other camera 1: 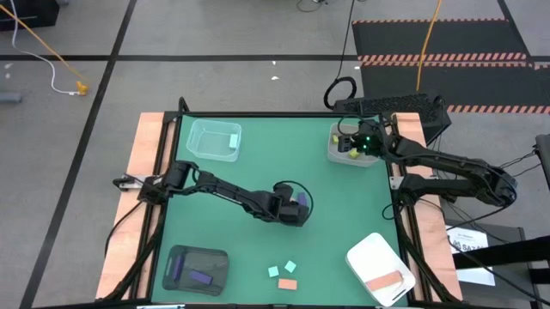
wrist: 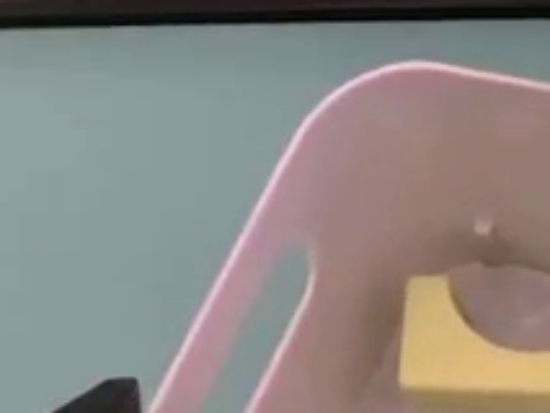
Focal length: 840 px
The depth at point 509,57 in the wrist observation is 26.4 centimeters.
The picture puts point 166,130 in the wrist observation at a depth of 30.6 centimeters.
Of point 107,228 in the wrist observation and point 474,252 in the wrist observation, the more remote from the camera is point 107,228 in the wrist observation.
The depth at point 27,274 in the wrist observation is 29.8 centimeters.
